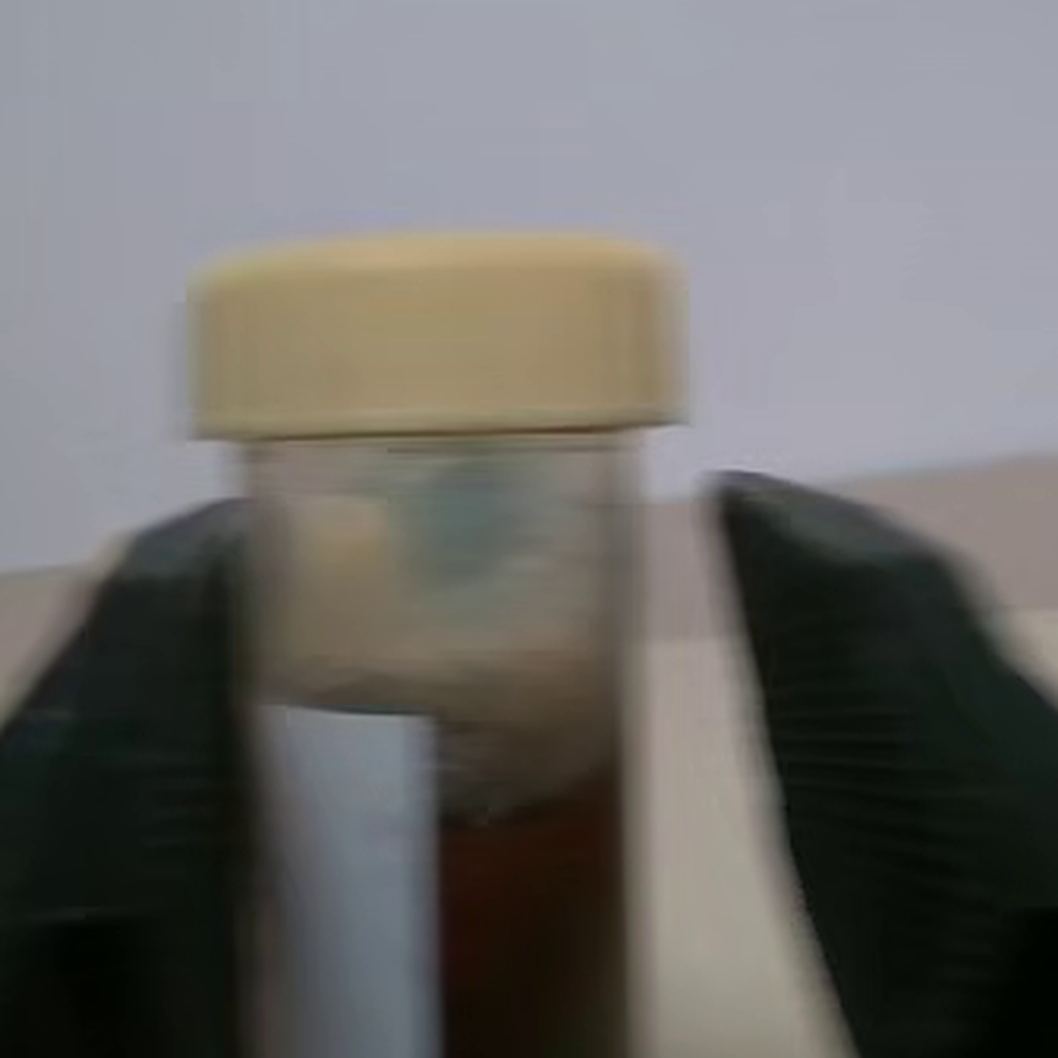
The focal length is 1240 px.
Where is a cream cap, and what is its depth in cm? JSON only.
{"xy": [392, 335], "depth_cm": 8.2}
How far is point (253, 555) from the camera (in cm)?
9.0
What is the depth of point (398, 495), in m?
0.084
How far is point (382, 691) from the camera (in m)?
0.085
